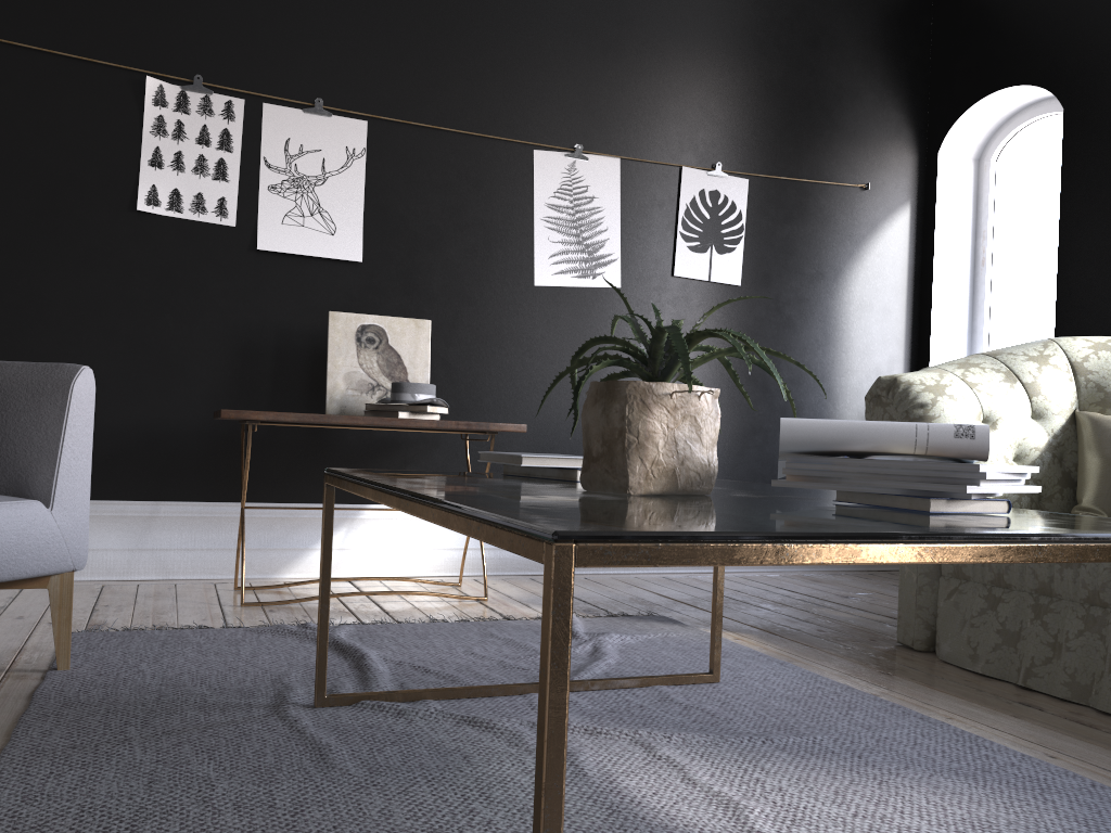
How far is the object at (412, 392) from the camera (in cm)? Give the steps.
Edge pixels: (377, 401), (448, 404)
Real size ~ 28.7 cm
Size in pixels = sqrt((448 - 377)**2 + (404 - 401)**2) = 71 px
Focal length ~ 960 px
Depth = focal length * real size / size in pixels = 960 * 28.7 / 71 = 388.1 cm
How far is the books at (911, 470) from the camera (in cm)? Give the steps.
Edge pixels: (786, 464), (1031, 476)
Real size ~ 40.9 cm
Size in pixels = sqrt((1031 - 786)**2 + (476 - 464)**2) = 245 px
Depth = focal length * real size / size in pixels = 960 * 40.9 / 245 = 160.3 cm
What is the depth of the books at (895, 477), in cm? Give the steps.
Edge pixels: (786, 472), (1024, 480)
Real size ~ 40.2 cm
Size in pixels = sqrt((1024 - 786)**2 + (480 - 472)**2) = 238 px
Depth = focal length * real size / size in pixels = 960 * 40.2 / 238 = 162.2 cm
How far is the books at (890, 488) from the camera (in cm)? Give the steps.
Edge pixels: (772, 482), (1005, 492)
Real size ~ 39.8 cm
Size in pixels = sqrt((1005 - 772)**2 + (492 - 482)**2) = 233 px
Depth = focal length * real size / size in pixels = 960 * 39.8 / 233 = 164.0 cm
